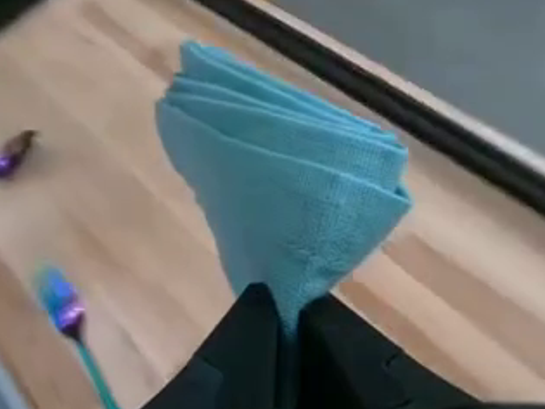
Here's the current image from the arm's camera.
Q: Has the surface at (443,272) got more than 20 cm of space between it and the camera? Return a boolean.
A: True
Q: Could you estimate how far the surface at (189,385) is from the camera (centimetres)?
A: 6.4
Q: Can you tell how far the surface at (540,352) is from the camera (centimetres)?
A: 37.0
Q: What's farther from the viewpoint: the surface at (71,97) or the surface at (431,182)?
A: surface at (71,97)
Q: When you look at this picture and think about how far things are from the camera, which would you say is nearer, the surface at (265,394) or the surface at (196,276)?
A: surface at (265,394)
